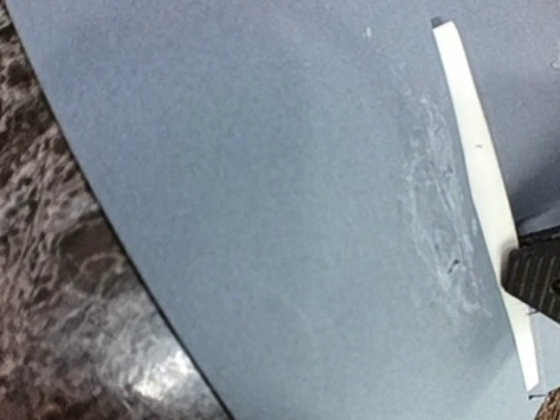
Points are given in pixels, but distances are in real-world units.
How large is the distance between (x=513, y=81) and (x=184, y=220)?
12.0 centimetres

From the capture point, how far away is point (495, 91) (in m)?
0.132

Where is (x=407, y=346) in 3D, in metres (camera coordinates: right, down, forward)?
(0.031, 0.033, 0.108)

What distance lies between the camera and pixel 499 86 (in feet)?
0.441

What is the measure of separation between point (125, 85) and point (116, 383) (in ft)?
0.149

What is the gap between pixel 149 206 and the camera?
2.83 inches

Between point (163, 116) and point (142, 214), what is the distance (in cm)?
1.6

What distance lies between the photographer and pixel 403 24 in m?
0.107

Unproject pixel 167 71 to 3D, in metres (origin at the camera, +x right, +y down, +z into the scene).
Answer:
(-0.018, -0.022, 0.073)

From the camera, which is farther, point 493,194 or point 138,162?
point 493,194

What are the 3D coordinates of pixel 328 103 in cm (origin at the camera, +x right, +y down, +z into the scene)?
(0.9, -2.1, 9.3)

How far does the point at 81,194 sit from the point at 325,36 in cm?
5.6

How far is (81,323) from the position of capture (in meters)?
0.065

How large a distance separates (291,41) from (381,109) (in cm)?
2.7

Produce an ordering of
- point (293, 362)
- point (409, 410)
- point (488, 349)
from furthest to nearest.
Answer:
point (488, 349) → point (409, 410) → point (293, 362)

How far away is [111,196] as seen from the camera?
6.8 centimetres

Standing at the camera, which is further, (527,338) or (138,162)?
(527,338)

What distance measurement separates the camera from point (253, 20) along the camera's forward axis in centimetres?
8.2

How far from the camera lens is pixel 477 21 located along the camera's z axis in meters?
0.128

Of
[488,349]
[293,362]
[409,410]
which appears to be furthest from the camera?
[488,349]

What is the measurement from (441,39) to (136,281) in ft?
0.314

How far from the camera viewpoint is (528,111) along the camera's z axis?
0.146m

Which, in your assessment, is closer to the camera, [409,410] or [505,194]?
[409,410]
